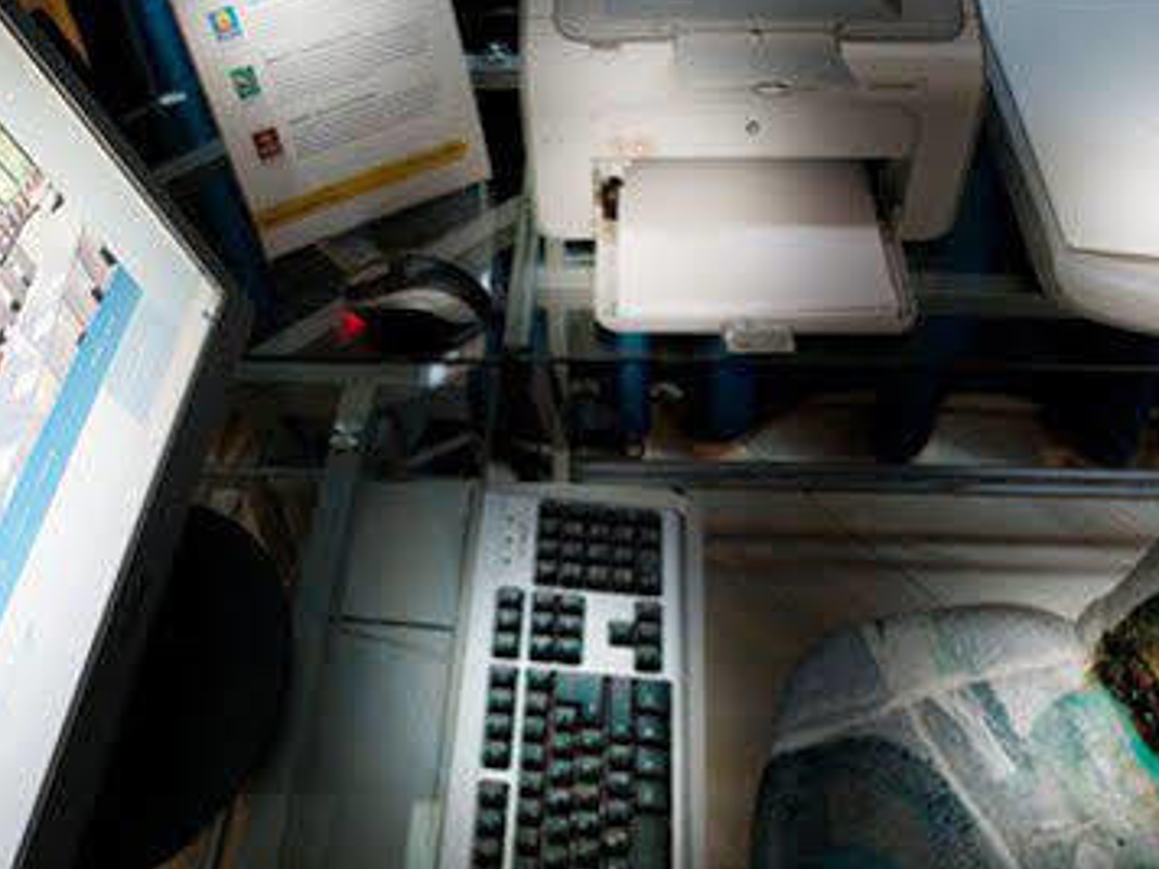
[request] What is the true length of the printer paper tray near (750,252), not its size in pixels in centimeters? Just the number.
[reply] 22.4
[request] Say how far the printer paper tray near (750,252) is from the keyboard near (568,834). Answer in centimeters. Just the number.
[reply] 44.3
